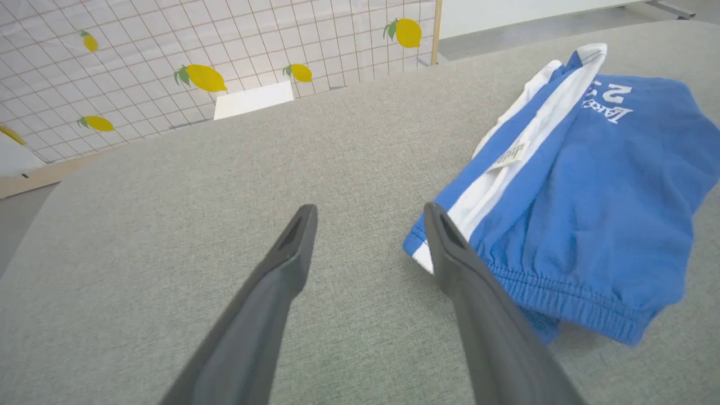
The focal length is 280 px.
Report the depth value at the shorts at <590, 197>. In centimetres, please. Approximately 16.8 cm.
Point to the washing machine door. No washing machine door in view, so I can't say.
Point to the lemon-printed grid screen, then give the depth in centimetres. <169, 55>, 68.9 cm
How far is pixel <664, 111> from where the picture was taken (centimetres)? Estimated at 22.1 cm.
